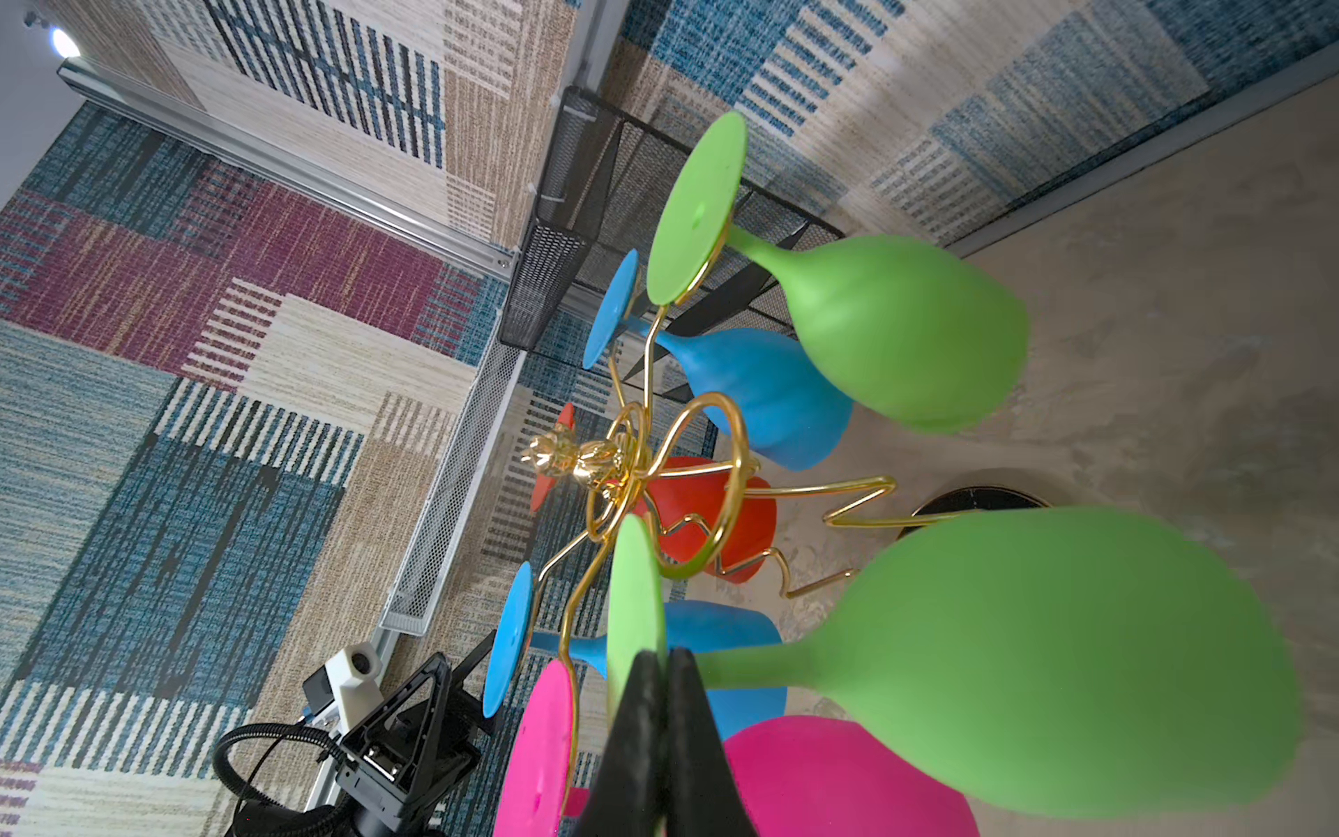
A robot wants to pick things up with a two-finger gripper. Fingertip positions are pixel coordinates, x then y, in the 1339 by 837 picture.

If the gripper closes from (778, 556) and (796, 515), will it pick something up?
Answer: No

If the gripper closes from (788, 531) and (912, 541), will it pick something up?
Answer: No

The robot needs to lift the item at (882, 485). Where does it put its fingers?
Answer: [[847, 465], [858, 550]]

